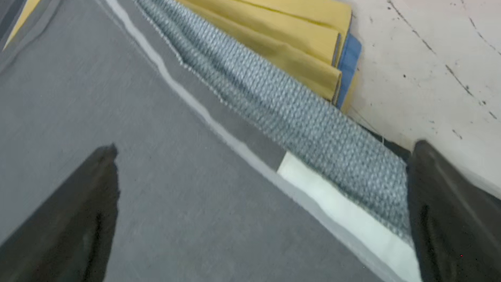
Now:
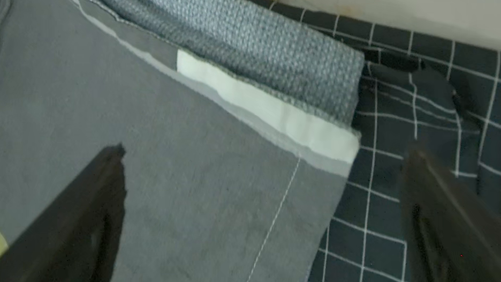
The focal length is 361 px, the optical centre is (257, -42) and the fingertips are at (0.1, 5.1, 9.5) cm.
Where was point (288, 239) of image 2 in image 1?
out of view
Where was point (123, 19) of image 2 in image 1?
[226, 101]
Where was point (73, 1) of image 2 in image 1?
[150, 59]
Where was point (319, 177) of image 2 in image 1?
out of view
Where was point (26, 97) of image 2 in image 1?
[31, 140]
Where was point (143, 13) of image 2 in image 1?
[241, 99]
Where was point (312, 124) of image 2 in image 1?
[413, 259]
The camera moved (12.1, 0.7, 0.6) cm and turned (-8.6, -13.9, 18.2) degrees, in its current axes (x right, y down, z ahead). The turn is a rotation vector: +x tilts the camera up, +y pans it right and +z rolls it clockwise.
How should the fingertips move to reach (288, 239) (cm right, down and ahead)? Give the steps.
Same point in image 1: out of view, so can't triangulate
Depth ≈ 17.3 cm
Right of the camera ≈ 1.5 cm
Down from the camera ≈ 12.6 cm
Offset = (right, down, depth) − fingertips = (1.5, 12.6, 17.3) − (0.1, 5.1, 9.5) = (1.4, 7.5, 7.8) cm
Between the fingers? no
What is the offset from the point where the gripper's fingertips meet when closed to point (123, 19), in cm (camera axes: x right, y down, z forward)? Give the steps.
Same point in image 1: (226, 101)
Lens distortion: small
With the camera's turn undone = (226, 101) rotated by (8.6, 13.9, -18.2) degrees = (349, 33)
Parallax in x = 349 − 123 = 226 px
Pixels from centre = 349 − 257 = 92 px
Depth = (focal length × move right − pixels from centre × move ahead) ÷ parallax = (361 × 12.1 − 92 × 0.6) ÷ 226 = (4368.1 − 55.2) ÷ 226 = 4312.9 ÷ 226 = 19.1 cm
Right of the camera ≈ -7.1 cm
Down from the camera ≈ 3.0 cm
Offset = (right, down, depth) − fingertips = (-7.1, 3.0, 19.1) − (0.1, 5.1, 9.5) = (-7.2, -2.1, 9.6) cm
Between the fingers? no
